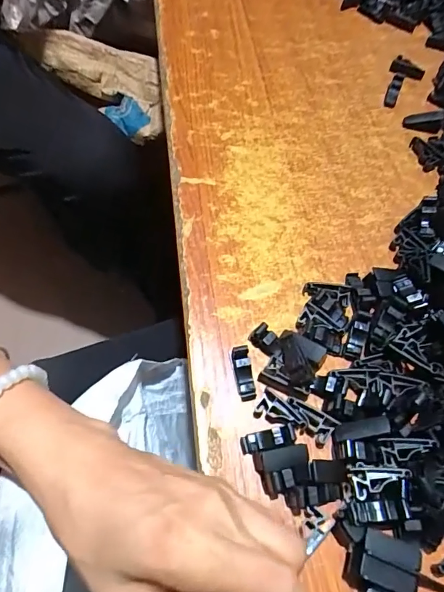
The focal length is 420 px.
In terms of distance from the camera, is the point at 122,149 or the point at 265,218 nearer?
the point at 265,218

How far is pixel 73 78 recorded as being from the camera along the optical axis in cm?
56.6

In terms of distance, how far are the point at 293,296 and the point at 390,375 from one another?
7.7 centimetres

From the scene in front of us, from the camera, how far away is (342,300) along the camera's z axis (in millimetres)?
274

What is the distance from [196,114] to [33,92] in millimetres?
313

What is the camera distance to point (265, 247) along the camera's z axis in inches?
11.75

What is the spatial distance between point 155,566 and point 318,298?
0.17 metres

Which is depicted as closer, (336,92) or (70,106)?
(336,92)

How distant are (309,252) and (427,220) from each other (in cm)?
8.4

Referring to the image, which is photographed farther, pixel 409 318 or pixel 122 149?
pixel 122 149

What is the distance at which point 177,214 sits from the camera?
0.31 m

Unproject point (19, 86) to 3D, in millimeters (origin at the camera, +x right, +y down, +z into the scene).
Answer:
(-262, -271, 548)

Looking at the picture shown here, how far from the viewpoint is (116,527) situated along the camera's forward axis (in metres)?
0.17

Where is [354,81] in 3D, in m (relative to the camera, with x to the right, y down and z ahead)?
(0.121, -0.196, 0.387)

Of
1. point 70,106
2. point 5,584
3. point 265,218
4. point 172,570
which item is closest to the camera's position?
point 172,570

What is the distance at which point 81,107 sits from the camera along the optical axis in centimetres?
52.9

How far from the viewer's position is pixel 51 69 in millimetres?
581

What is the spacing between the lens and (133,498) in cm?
17.8

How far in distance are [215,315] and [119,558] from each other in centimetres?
14.3

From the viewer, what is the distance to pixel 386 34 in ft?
1.37

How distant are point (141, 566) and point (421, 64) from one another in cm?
44.9

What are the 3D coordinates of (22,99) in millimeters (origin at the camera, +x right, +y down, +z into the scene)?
(-255, -252, 541)

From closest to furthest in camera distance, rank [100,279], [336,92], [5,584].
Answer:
[5,584], [336,92], [100,279]
